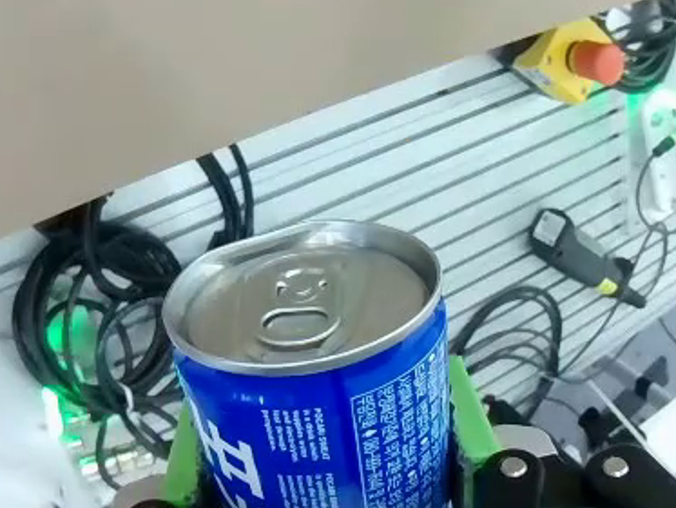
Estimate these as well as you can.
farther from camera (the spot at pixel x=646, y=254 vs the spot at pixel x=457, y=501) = spot at pixel x=646, y=254
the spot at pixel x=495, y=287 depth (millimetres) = 677
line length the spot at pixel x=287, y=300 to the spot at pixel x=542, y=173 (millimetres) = 565
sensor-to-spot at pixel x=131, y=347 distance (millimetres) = 487
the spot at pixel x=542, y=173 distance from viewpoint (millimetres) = 631
